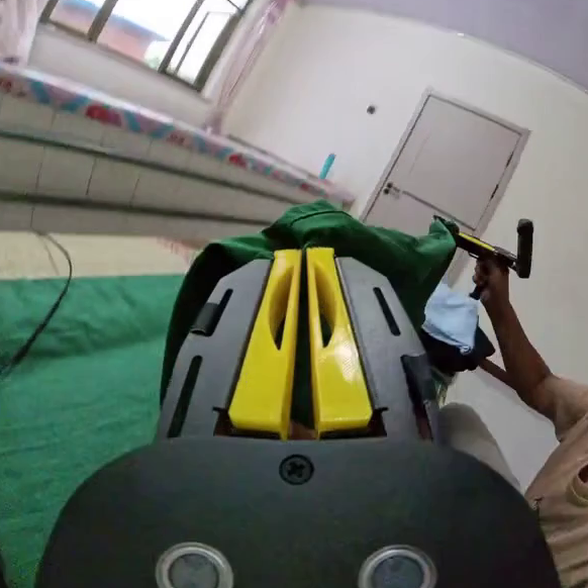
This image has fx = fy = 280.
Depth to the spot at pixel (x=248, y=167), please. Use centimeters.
168.3 centimeters from the camera.
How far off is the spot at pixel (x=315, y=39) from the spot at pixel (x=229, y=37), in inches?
Close to 47.1 inches.
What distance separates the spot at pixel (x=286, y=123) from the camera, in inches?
Approximately 126.6 inches.
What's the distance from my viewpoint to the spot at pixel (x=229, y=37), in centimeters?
Depth: 276.7 centimeters.
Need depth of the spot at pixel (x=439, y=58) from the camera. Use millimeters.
About 2257 millimeters.
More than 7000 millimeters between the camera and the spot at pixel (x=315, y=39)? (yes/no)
No.
